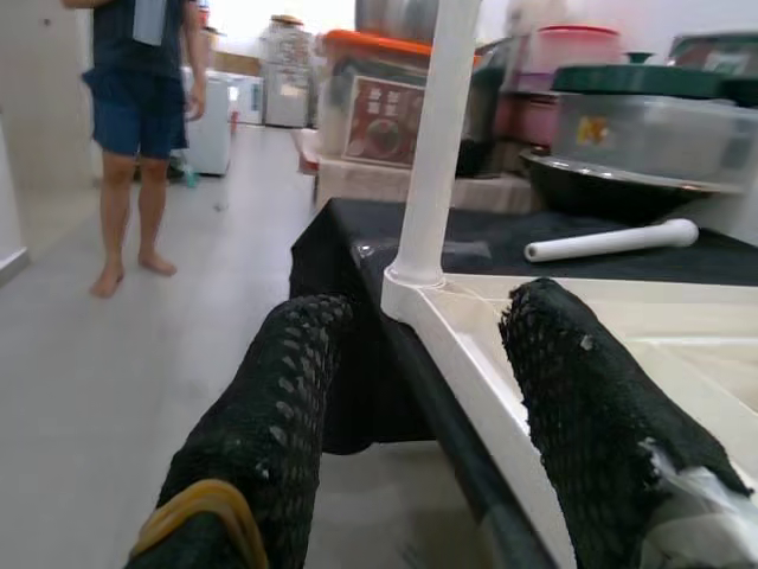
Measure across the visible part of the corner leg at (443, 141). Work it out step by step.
Physical span ≈ 3.2 cm
Opposite edges: (417, 138), (459, 144)
Apparent span = √((459 - 417)² + (144 - 138)²) = 42 px
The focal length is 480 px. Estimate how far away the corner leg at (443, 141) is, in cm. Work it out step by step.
Depth = focal length × physical span / apparent span = 480 × 3.2 / 42 = 36.6 cm
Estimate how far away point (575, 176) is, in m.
0.923
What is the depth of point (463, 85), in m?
0.341
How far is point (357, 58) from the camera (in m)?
1.080
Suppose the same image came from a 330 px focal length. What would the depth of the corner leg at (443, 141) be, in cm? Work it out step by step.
Depth = focal length × physical span / apparent span = 330 × 3.2 / 42 = 25.1 cm
